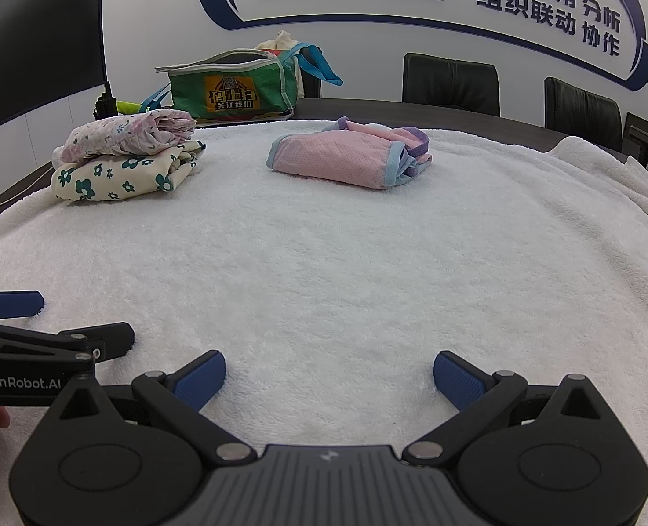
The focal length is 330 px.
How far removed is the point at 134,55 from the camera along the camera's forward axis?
1999 mm

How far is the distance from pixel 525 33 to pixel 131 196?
109.72 inches

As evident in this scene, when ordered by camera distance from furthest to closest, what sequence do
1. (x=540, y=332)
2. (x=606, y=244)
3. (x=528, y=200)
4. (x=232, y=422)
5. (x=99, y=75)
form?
(x=99, y=75) > (x=528, y=200) > (x=606, y=244) > (x=540, y=332) > (x=232, y=422)

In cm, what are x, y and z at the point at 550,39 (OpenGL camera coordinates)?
(173.8, 177.0, -164.9)

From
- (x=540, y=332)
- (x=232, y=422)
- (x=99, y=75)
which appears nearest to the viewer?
(x=232, y=422)

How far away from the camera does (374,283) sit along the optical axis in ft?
0.67

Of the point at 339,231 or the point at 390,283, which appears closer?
the point at 390,283

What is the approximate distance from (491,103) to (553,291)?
1.50 m

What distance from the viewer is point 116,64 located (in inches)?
75.23

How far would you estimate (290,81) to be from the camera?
648mm

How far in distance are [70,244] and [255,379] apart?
0.26 meters

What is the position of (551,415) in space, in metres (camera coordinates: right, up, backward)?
(0.054, -0.035, -0.058)

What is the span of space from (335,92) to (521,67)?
1499mm

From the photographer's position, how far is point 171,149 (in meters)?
0.32

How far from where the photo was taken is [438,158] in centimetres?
40.9

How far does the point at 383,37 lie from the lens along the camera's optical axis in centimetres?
198.3

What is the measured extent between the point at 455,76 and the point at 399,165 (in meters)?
1.39

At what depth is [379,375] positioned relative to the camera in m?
0.15

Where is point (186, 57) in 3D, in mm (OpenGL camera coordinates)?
(-1177, 1761, -2233)

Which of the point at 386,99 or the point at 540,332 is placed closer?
the point at 540,332

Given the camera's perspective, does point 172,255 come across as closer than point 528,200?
Yes

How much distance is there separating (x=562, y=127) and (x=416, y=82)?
2.372ft

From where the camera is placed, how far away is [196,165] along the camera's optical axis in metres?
0.40
